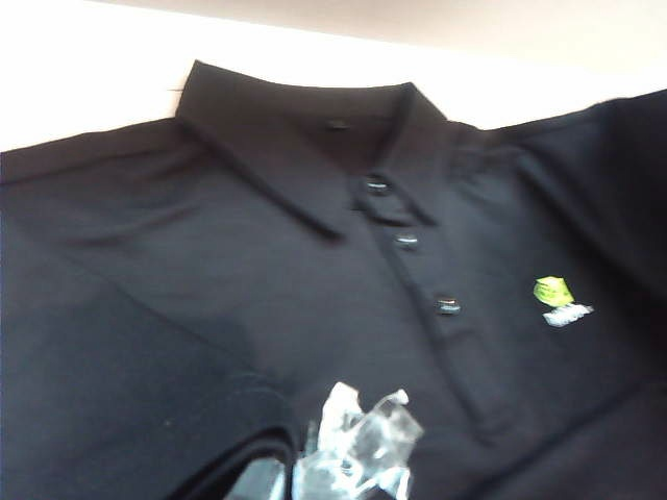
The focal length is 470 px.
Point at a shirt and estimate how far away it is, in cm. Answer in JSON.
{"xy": [255, 249], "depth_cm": 22.9}
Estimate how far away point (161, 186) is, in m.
0.225
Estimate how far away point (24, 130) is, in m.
0.216
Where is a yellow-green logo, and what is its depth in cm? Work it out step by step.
Pixel: (552, 292)
Opposite edges: (544, 277), (559, 306)
Apparent span = √((559 - 544)² + (306 - 277)²) = 33 px
Real span ≈ 2.2 cm
Depth = focal length · real span / apparent span = 470 · 2.2 / 33 = 31.3 cm
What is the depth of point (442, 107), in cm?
39.5
